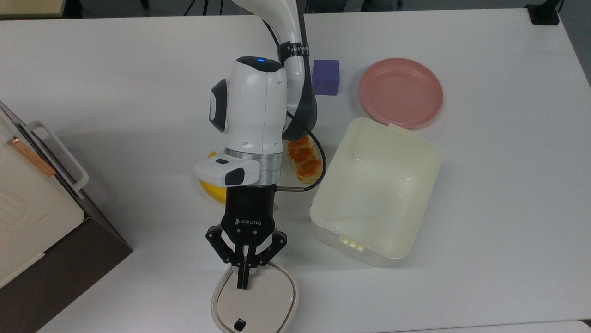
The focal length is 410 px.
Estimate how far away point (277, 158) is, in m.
0.601
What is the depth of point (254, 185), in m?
0.606
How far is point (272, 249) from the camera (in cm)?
64.8
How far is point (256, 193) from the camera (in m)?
0.603
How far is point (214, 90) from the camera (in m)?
0.645
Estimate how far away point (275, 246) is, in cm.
64.7
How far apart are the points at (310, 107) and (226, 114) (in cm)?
14.6
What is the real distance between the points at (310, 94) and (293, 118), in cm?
5.0
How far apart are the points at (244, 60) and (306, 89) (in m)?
0.147
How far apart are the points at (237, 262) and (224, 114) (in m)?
0.234
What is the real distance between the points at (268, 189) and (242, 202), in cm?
4.4
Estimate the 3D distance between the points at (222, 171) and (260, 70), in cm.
14.7
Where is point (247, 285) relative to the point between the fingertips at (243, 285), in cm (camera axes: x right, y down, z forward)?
0.8, -0.3, -1.2
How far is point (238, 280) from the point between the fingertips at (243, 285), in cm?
2.0
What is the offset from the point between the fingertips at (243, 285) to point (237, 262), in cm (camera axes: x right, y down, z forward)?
-0.7, -4.2, -2.2
